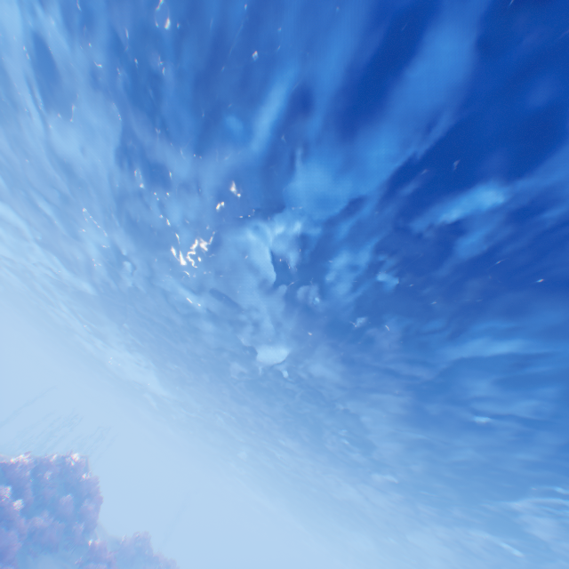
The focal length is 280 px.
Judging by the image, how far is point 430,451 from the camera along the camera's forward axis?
14594 mm

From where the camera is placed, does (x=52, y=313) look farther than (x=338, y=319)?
Yes

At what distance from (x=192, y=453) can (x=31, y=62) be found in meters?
56.1

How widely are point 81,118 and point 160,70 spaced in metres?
5.05

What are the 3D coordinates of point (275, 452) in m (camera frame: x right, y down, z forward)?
(-0.90, 16.16, 27.30)

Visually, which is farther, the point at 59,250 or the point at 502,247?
the point at 59,250

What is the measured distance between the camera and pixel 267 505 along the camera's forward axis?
161 feet

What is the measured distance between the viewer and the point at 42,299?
101ft

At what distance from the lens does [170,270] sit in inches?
595

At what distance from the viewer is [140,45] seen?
321 inches

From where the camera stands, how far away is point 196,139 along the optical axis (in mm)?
9266

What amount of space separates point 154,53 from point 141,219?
701 cm

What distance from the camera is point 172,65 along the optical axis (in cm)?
808

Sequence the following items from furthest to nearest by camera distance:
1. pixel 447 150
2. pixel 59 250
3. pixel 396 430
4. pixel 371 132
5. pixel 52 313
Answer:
pixel 52 313, pixel 59 250, pixel 396 430, pixel 371 132, pixel 447 150

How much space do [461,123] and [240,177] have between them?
20.4 ft

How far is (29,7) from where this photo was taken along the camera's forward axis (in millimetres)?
9008

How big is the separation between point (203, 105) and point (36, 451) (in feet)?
153

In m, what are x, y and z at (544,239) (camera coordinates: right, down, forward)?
(6.08, -1.05, 6.65)

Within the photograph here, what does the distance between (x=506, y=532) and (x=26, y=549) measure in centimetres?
2356

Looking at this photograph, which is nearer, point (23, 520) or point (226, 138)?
point (226, 138)

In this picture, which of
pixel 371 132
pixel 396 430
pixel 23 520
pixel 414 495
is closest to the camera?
pixel 371 132

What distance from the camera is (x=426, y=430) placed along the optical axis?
13641 mm

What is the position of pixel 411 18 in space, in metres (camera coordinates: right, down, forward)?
(2.41, -5.06, 5.41)
